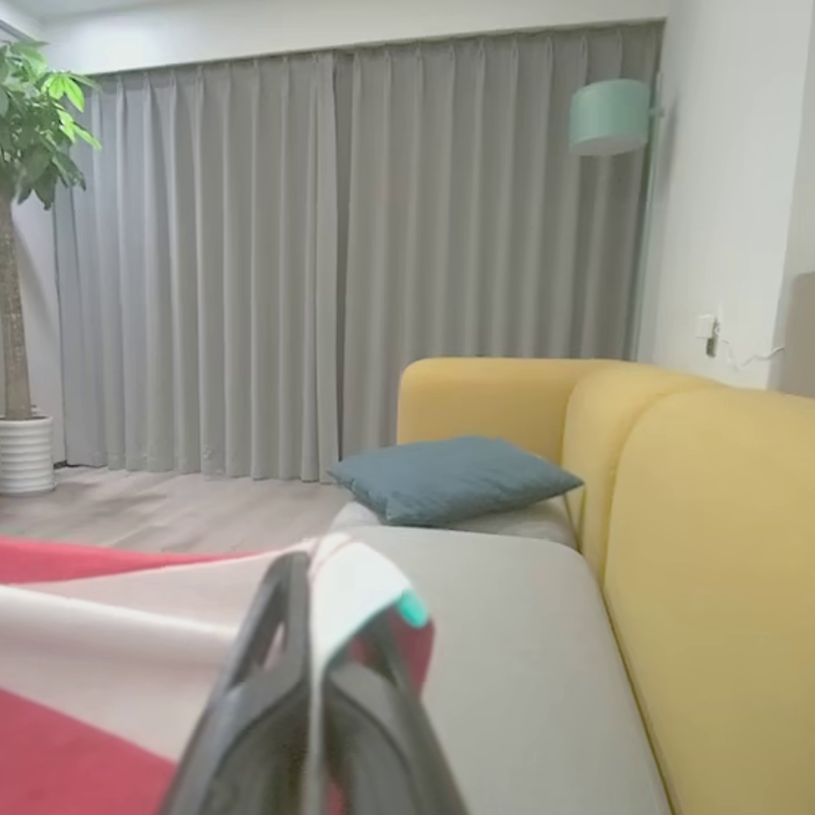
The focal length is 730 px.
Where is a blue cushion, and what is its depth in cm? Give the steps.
Position in the image: (442, 482)
Edges: (354, 494), (561, 468)
Apparent size = √((561 − 354)² + (494 − 468)²) = 209 px
Physical size ≈ 48.5 cm
Distance = focal length × physical size / apparent size = 730 × 48.5 / 209 = 169.4 cm
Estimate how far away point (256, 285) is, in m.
3.81
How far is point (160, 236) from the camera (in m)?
3.88
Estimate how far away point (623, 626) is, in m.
1.13
